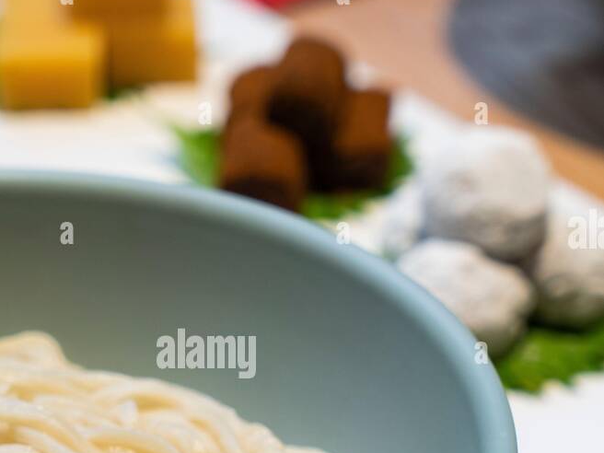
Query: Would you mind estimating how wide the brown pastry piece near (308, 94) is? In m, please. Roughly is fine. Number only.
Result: 0.02
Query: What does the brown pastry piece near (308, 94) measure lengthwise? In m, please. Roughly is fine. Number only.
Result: 0.04
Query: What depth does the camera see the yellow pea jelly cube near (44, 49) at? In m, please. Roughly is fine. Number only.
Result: 0.70
